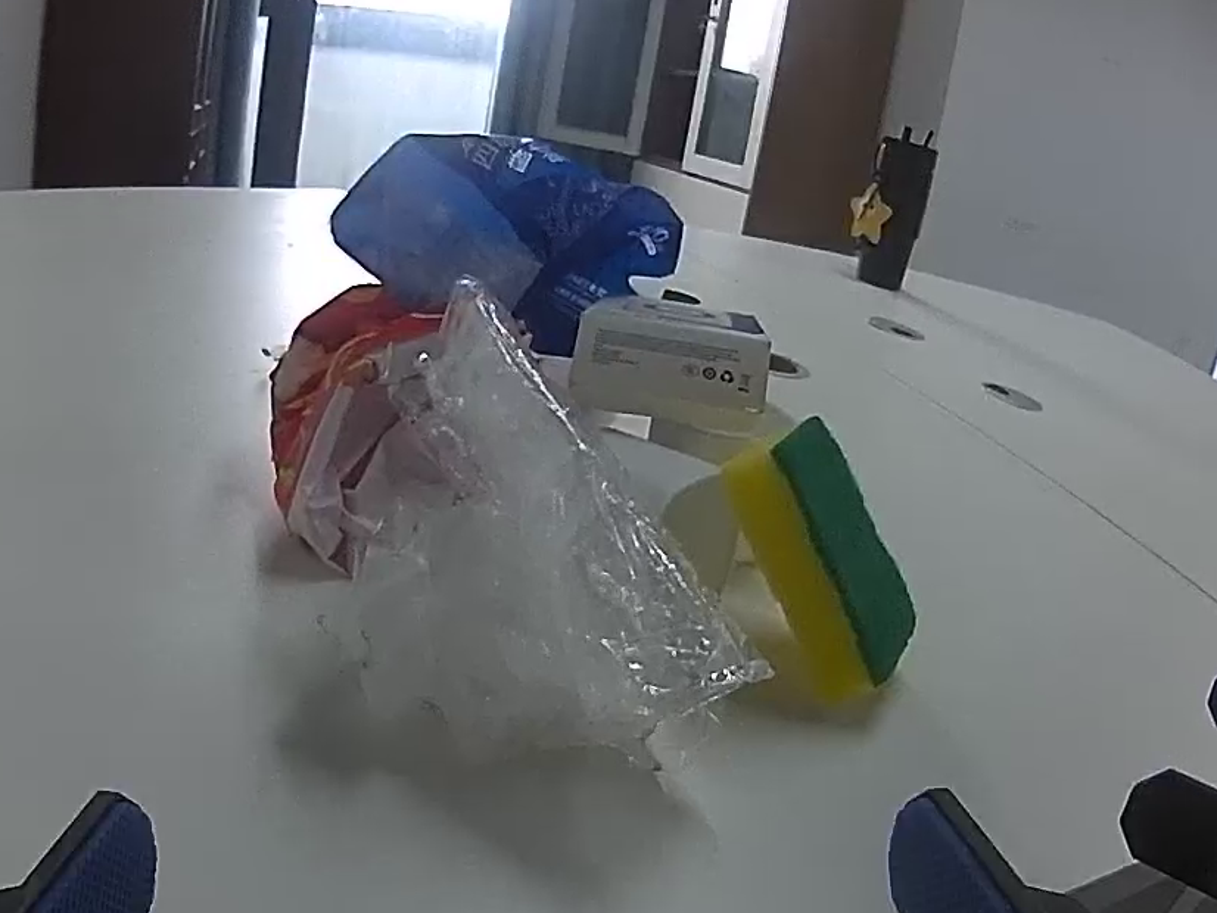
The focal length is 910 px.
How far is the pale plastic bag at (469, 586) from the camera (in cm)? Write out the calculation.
Actual span ~ 9.1 cm
Endpoints: (364, 665), (621, 473)
Span in pixels = sqrt((621 - 364)**2 + (665 - 473)**2) = 321 px
Depth = focal length * actual span / span in pixels = 910 * 9.1 / 321 = 25.8 cm
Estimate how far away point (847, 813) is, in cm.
25.3
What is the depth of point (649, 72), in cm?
296.9
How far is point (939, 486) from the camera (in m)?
0.514
